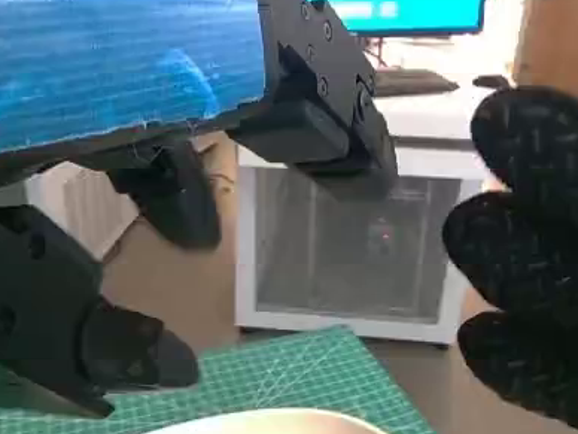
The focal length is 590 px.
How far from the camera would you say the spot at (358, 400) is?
Estimated at 1.5 ft.
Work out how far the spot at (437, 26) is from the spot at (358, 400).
roughly 3.4 ft
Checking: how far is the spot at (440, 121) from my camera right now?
3.8 ft.
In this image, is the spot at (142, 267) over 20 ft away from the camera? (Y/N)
N
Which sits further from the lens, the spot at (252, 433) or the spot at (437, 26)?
The spot at (437, 26) lies farther out.
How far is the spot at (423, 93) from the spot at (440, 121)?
approx 0.6 ft
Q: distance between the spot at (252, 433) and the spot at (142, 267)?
Just about 5.5 ft.
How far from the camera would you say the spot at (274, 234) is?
Its depth is about 5.0 ft.
